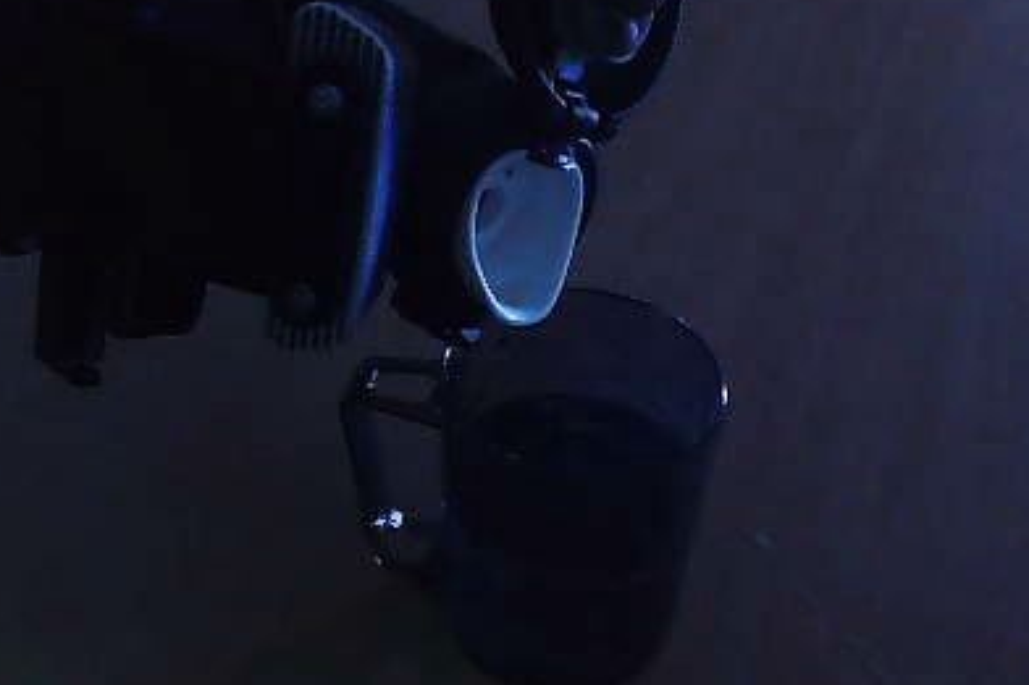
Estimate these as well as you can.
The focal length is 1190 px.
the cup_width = 106mm
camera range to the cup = 348mm
